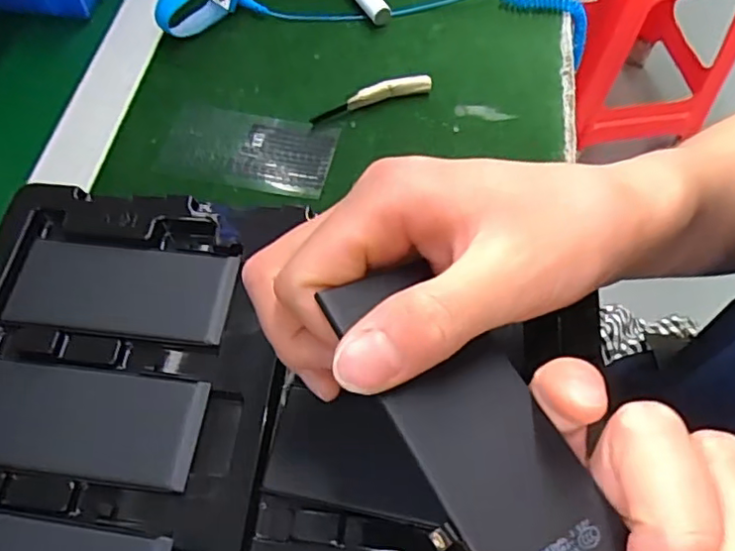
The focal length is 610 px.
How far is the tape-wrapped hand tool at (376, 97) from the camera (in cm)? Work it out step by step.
Edge pixels: (310, 119), (432, 84)
Real size across the view ≈ 8.5 cm
Size in the image = √((432 - 310)² + (119 - 84)²) = 127 px
Depth = focal length · real size / size in the image = 610 · 8.5 / 127 = 40.8 cm
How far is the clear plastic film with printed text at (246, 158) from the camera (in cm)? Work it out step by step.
Edge pixels: (166, 137), (331, 165)
Real size across the view ≈ 10.8 cm
Size in the image = √((331 - 166)² + (165 - 137)²) = 167 px
Depth = focal length · real size / size in the image = 610 · 10.8 / 167 = 39.4 cm
